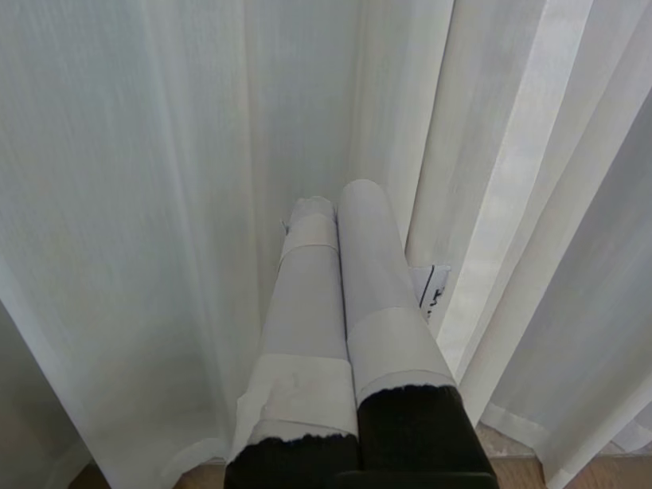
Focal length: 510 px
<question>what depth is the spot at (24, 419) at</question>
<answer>719 millimeters</answer>
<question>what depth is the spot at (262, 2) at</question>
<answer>367 millimeters</answer>
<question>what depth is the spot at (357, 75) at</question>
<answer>385 millimeters</answer>
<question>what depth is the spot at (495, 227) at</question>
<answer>415 millimeters</answer>
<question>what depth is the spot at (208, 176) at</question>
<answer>468 millimeters</answer>
